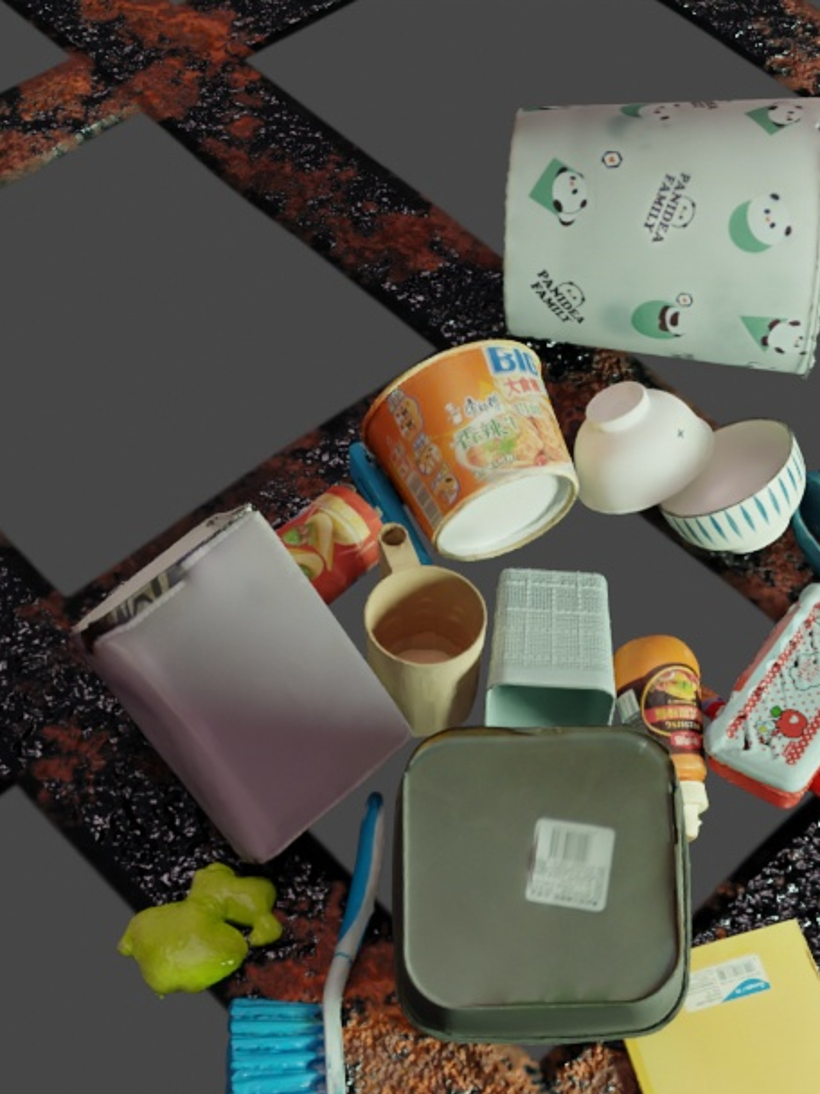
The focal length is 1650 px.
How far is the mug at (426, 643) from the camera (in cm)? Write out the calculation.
Edges: (387, 523), (426, 737)
Actual size ≈ 15.6 cm
Size in the image = sqrt((426 - 387)^2 + (737 - 523)^2) = 218 px
Distance from the camera = focal length * actual size / size in the image = 1650 * 15.6 / 218 = 118.1 cm
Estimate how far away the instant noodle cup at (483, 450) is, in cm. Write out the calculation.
Edges: (427, 358), (531, 541)
Actual size ≈ 16.0 cm
Size in the image = sqrt((531 - 427)^2 + (541 - 358)^2) = 210 px
Distance from the camera = focal length * actual size / size in the image = 1650 * 16.0 / 210 = 125.7 cm
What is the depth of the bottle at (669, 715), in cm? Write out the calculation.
Edges: (674, 637), (687, 842)
Actual size ≈ 14.7 cm
Size in the image = sqrt((687 - 674)^2 + (842 - 637)^2) = 205 px
Distance from the camera = focal length * actual size / size in the image = 1650 * 14.7 / 205 = 118.3 cm
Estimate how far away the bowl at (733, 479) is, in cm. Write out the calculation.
Edges: (786, 424), (695, 547)
Actual size ≈ 11.9 cm
Size in the image = sqrt((786 - 695)^2 + (547 - 424)^2) = 153 px
Distance from the camera = focal length * actual size / size in the image = 1650 * 11.9 / 153 = 128.3 cm
